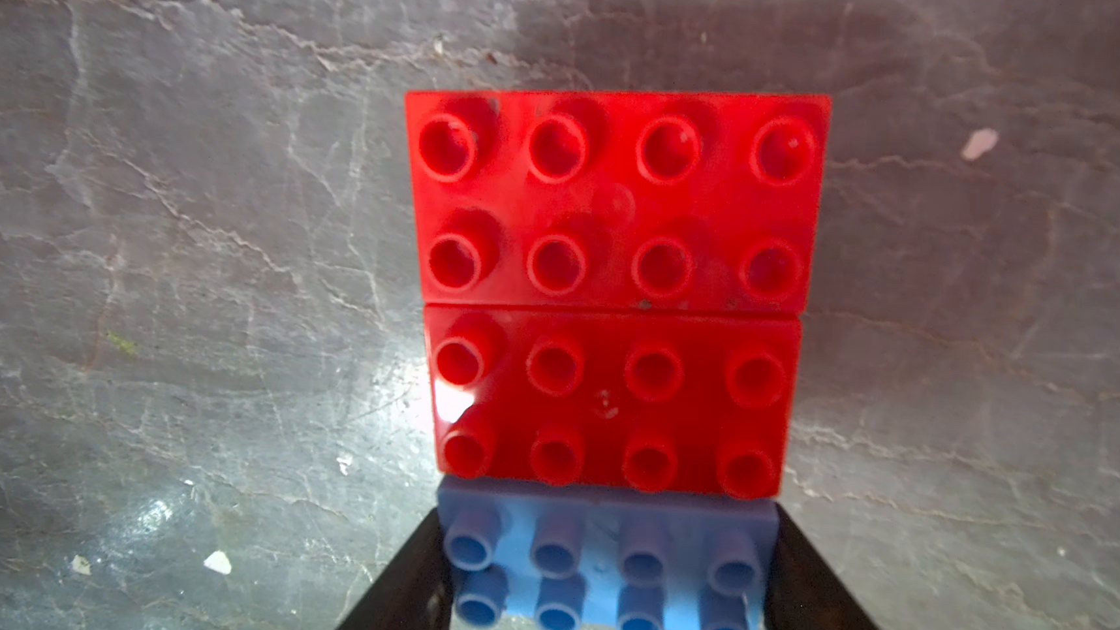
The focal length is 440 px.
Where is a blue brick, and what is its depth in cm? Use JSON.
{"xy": [647, 565], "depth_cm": 8.4}
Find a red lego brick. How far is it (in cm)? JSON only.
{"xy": [591, 201], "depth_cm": 7.0}
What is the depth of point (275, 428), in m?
0.127
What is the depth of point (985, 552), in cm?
12.5
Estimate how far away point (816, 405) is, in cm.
11.6
